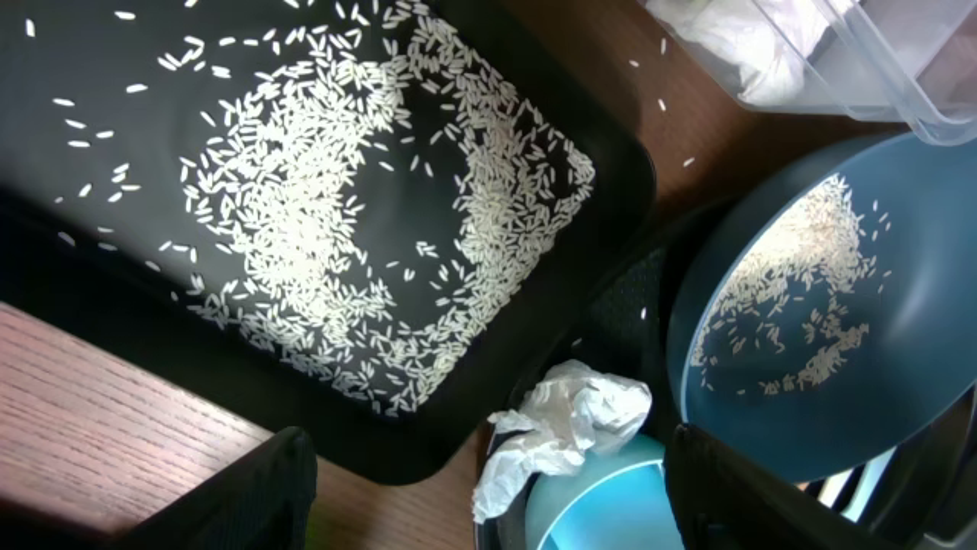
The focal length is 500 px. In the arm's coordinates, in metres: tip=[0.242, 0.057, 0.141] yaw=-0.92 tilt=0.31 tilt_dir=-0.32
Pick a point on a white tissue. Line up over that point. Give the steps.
White tissue: pixel (582, 414)
Where the gripper would land: (410, 263)
Error right in the image ~ 0.077 m
Error up in the image ~ -0.071 m
Image right, in the arm's axes = (cos(yaw), sin(yaw)) = (cos(-0.92), sin(-0.92)) = (0.606, -0.796)
Image up, in the arm's axes = (-sin(yaw), cos(yaw)) = (0.796, 0.606)
Move = error right * image right + error up * image up = 0.077 * (0.606, -0.796) + (-0.071) * (0.796, 0.606) = (-0.010, -0.104) m
Goal = tip + move = (0.242, 0.057) + (-0.010, -0.104) = (0.232, -0.047) m
Length of the move = sqrt((-0.010)**2 + (-0.104)**2) = 0.104 m
Already lined up (within 0.02 m)? 0.104 >= 0.02, so no
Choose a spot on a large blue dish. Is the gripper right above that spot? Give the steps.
Large blue dish: pixel (812, 433)
Where the gripper would land: (410, 263)
Error right in the image ~ 0.235 m
Error up in the image ~ -0.114 m
Image right, in the arm's axes = (cos(yaw), sin(yaw)) = (cos(-0.92), sin(-0.92)) = (0.606, -0.796)
Image up, in the arm's axes = (-sin(yaw), cos(yaw)) = (0.796, 0.606)
Move = error right * image right + error up * image up = 0.235 * (0.606, -0.796) + (-0.114) * (0.796, 0.606) = (0.052, -0.256) m
Goal = tip + move = (0.242, 0.057) + (0.052, -0.256) = (0.294, -0.199) m
Length of the move = sqrt(0.052**2 + (-0.256)**2) = 0.261 m
Lined up (within 0.02 m)? 0.261 >= 0.02, so no
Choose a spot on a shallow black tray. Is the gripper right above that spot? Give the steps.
Shallow black tray: pixel (89, 291)
Where the gripper would land: (410, 263)
Error right in the image ~ -0.127 m
Error up in the image ~ -0.002 m
Image right, in the arm's axes = (cos(yaw), sin(yaw)) = (cos(-0.92), sin(-0.92)) = (0.606, -0.796)
Image up, in the arm's axes = (-sin(yaw), cos(yaw)) = (0.796, 0.606)
Move = error right * image right + error up * image up = -0.127 * (0.606, -0.796) + (-0.002) * (0.796, 0.606) = (-0.079, 0.100) m
Goal = tip + move = (0.242, 0.057) + (-0.079, 0.100) = (0.163, 0.157) m
Length of the move = sqrt((-0.079)**2 + 0.100**2) = 0.127 m
Lined up (within 0.02 m)? 0.127 >= 0.02, so no
